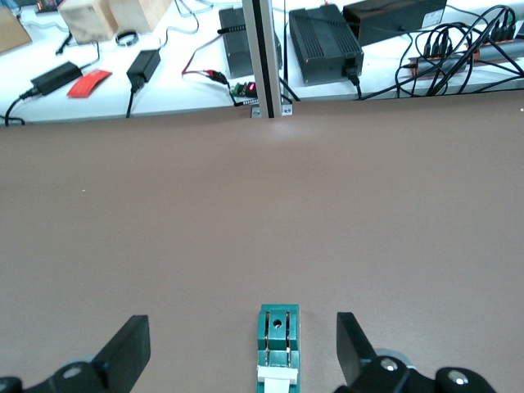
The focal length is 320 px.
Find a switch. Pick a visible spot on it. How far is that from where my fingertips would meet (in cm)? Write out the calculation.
Where the fingertips would meet: pixel (244, 320), depth ≈ 16.4 cm
Switch: pixel (278, 345), depth ≈ 32.1 cm
Forward = object depth − fingertip depth = 32.1 − 16.4 = 15.7 cm
Right of the fingertips ≈ 2.5 cm
Down from the fingertips ≈ 8.5 cm
Total distance = √(forward² + right² + down²) = √(15.7² + 2.5² + 8.5²) = 18.0 cm
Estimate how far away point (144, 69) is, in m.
0.721
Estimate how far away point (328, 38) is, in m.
0.652
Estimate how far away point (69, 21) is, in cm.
85.3
